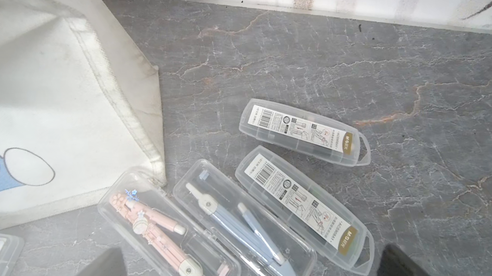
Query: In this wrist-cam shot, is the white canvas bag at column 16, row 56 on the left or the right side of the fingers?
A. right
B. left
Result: B. left
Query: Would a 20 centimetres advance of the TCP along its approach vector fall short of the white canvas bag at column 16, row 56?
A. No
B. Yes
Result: A. No
